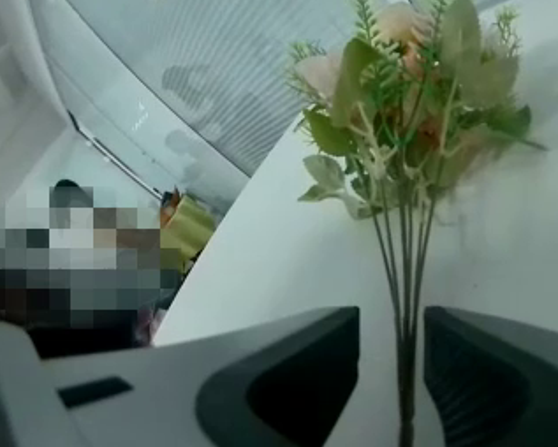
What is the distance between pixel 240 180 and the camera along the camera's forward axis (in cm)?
146.2

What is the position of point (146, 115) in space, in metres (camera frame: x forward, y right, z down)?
(1.385, -0.731, -0.537)

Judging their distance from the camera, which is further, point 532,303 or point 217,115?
point 217,115

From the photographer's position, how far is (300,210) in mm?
330

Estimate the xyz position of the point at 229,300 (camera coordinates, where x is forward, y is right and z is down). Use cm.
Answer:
(34.7, -6.3, 9.4)

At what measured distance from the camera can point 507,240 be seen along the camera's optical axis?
106 mm

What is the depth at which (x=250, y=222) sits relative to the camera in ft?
1.457

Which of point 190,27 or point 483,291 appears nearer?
point 483,291

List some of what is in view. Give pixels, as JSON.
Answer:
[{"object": "stems", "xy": [402, 308]}]

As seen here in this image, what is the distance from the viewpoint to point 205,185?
6.208 feet

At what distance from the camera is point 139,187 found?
2.764 m

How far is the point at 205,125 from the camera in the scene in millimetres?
1158

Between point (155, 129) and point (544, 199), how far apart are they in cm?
169.4

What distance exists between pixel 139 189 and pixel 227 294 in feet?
9.185

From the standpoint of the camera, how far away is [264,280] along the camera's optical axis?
11.92 inches

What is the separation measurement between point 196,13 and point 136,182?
2.433 meters

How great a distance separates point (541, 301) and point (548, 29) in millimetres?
280

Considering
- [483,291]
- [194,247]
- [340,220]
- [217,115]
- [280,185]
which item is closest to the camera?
[483,291]
